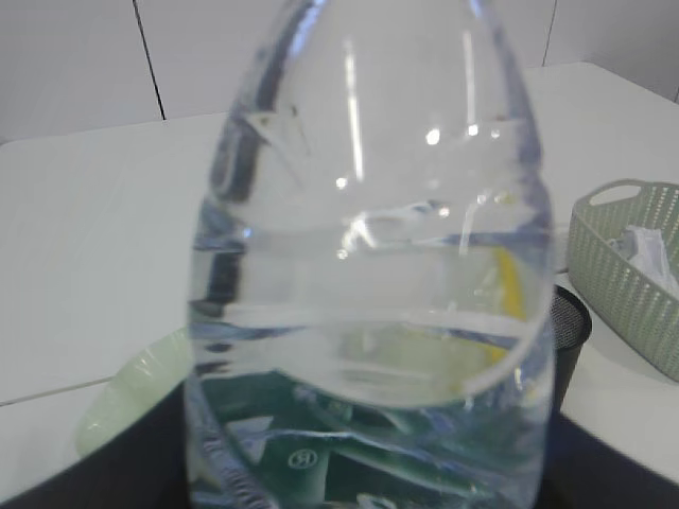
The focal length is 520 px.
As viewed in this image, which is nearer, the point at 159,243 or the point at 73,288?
the point at 73,288

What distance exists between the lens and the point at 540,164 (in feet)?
2.594

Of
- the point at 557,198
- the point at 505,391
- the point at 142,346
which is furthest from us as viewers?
the point at 557,198

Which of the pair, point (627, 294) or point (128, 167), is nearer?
point (627, 294)

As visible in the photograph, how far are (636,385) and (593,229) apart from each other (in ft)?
0.497

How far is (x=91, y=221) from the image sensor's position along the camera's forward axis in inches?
28.21

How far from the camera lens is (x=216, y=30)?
88.9 centimetres

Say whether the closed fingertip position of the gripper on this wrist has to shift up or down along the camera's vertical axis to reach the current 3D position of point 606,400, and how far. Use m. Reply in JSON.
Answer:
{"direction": "down", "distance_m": 0.115}

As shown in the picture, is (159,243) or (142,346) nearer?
(142,346)

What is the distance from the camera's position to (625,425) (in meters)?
0.452

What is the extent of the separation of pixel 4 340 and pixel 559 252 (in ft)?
2.049

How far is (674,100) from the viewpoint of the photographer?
126.9 cm

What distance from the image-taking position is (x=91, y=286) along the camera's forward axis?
23.96 inches

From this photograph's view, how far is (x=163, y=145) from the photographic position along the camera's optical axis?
2.916ft

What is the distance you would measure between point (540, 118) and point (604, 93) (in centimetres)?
18.6

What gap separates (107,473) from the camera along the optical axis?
0.069 meters

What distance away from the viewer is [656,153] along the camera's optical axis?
83.1 cm

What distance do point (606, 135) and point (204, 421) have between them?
0.950 metres

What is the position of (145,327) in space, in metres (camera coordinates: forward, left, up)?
(0.555, 0.206, -0.096)

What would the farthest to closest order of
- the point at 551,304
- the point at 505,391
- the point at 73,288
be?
the point at 73,288
the point at 551,304
the point at 505,391

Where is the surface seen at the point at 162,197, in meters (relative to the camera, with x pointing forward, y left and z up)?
(0.759, 0.257, 0.057)

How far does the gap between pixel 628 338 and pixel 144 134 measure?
0.801 meters

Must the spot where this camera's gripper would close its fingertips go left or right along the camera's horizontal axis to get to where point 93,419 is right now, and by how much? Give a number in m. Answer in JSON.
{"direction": "left", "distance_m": 0.193}

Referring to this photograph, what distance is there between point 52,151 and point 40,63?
0.141 m

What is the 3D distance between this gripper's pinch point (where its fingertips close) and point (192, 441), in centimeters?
4.8

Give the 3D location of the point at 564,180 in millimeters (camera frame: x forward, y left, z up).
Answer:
(771, -330, 82)

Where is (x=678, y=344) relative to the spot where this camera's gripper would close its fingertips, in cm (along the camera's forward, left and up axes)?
(33.4, -29.0, -6.1)
